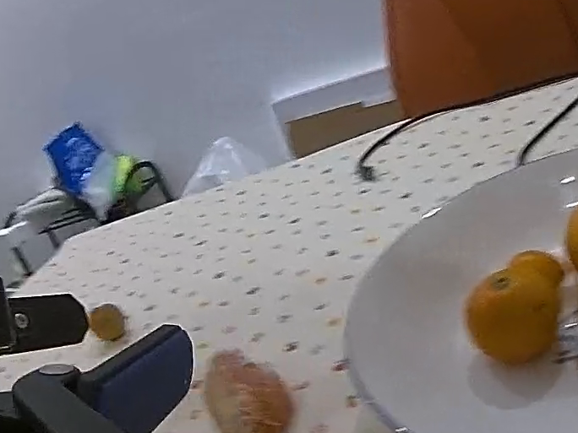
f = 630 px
Suppose the robot wants the brownish-yellow fruit at (542, 262) dead centre in its view. Should it rotate the camera left or right?
Right

The brownish-yellow fruit at (542, 262) gets reached by a sideways scan starting at the image centre if the scan goes which way, right or left?
Right

